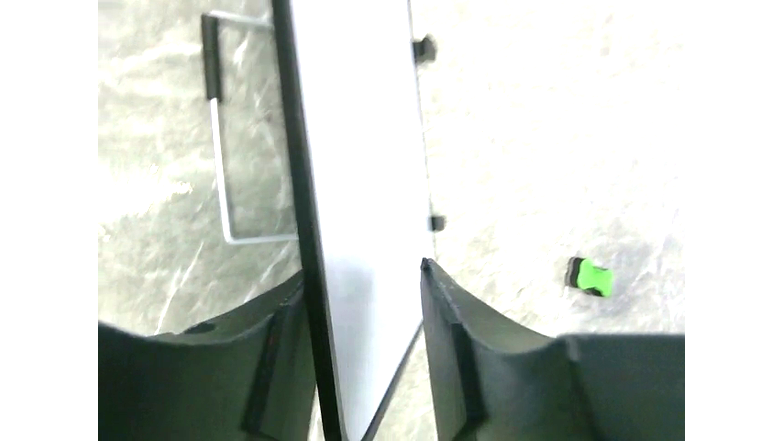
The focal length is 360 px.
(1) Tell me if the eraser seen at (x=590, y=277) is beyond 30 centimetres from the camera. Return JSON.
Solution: {"estimate": true}
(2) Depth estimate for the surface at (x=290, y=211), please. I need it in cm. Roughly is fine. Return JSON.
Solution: {"estimate_cm": 27}
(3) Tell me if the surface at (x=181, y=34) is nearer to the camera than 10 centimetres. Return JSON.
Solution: {"estimate": false}
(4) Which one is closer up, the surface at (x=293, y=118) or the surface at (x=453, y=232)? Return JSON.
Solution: {"estimate": "surface at (x=293, y=118)"}
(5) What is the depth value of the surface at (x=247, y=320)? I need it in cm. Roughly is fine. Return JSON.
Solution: {"estimate_cm": 8}
